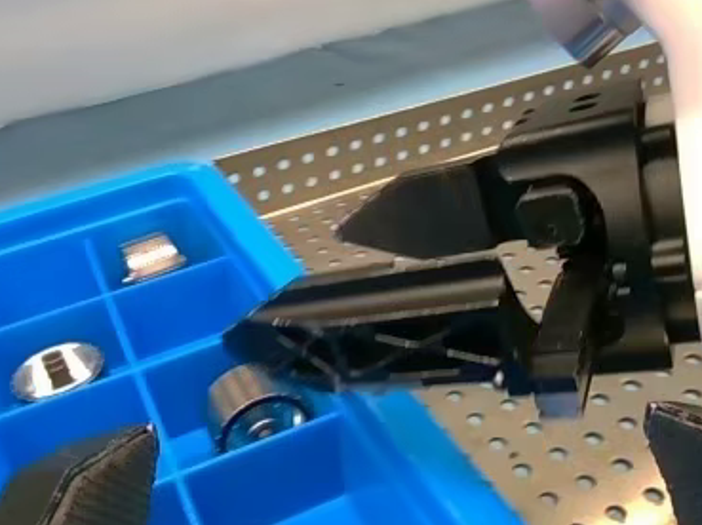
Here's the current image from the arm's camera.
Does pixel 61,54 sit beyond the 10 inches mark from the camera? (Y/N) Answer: Y.
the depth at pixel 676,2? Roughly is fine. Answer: It's about 13 centimeters away.
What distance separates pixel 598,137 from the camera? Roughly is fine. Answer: About 15 centimeters.
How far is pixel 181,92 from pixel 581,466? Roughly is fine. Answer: I get 47 centimeters.
